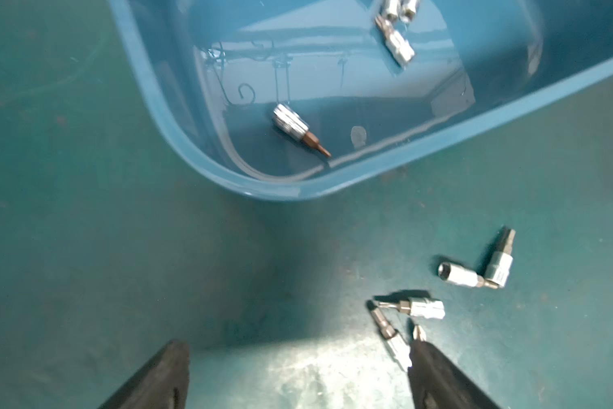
> Give the end-effector-frame move to the blue storage box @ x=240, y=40, all three parts.
Left 3.5 cm, up 9.6 cm and forward 12.2 cm
